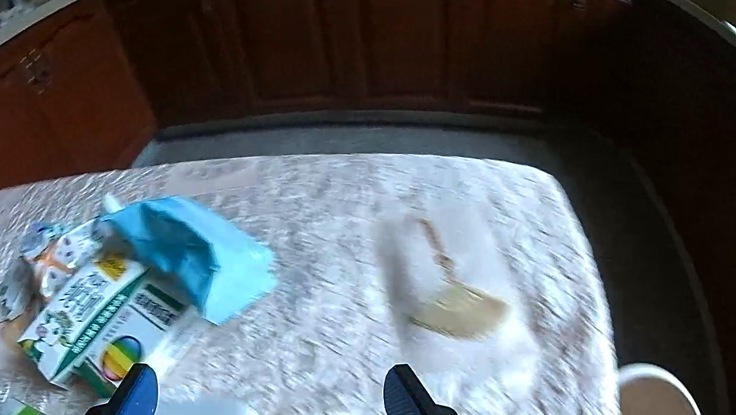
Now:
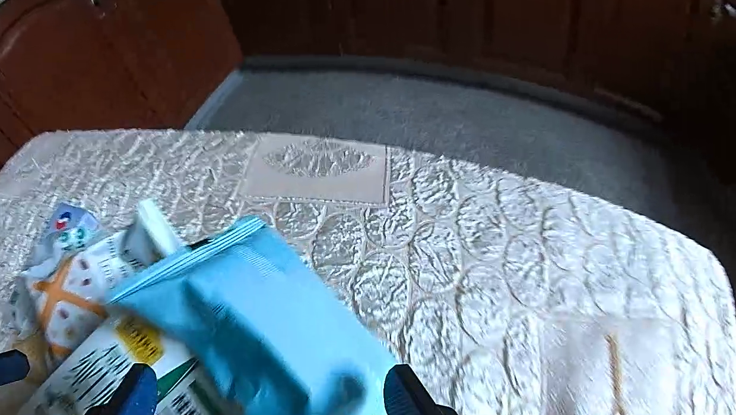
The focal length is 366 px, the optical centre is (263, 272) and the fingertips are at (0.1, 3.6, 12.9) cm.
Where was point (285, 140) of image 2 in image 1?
[193, 163]
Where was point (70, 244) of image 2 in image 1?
[54, 234]
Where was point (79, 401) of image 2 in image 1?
[72, 312]
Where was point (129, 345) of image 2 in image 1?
[105, 270]
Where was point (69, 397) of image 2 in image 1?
[63, 312]
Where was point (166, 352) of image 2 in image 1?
[129, 269]
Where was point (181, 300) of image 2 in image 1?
[141, 217]
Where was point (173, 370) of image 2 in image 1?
[134, 279]
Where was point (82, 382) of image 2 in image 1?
[73, 299]
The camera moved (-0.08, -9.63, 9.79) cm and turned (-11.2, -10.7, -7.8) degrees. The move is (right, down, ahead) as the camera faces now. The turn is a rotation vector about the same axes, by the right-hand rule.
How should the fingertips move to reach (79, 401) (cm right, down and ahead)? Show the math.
In image 1: (72, 312)
Lens distortion: too large to triangulate
Depth: about 15.3 cm
Right of the camera: about -8.9 cm
Down from the camera: about 6.2 cm
From the fingertips = (right, down, depth) - fingertips = (-8.9, 6.2, 15.3) - (0.1, 3.6, 12.9) = (-9.0, 2.6, 2.4) cm
Would closing now pinch that exact spot? no
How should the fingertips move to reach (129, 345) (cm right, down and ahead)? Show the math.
In image 1: (105, 270)
Lens distortion: small
Corrected for the turn = (105, 270) rotated by (11.2, 10.7, 7.8) degrees = (184, 183)
Parallax in y = 183 - 345 = -162 px
Pixels from centre = 183 - 272 = -89 px
Depth = (focal length * move down - pixels from centre * move ahead) / parallax = (366 * (-9.63) - (-89) * 9.79) / (-162) = (-3524.58 - (-871.31)) / (-162) = -2653.27 / (-162) = 16.4 cm
Right of the camera: about -6.4 cm
Down from the camera: about 3.5 cm
From the fingertips = (right, down, depth) - fingertips = (-6.4, 3.5, 16.4) - (0.1, 3.6, 12.9) = (-6.5, -0.1, 3.5) cm
Would closing now pinch that exact spot? no
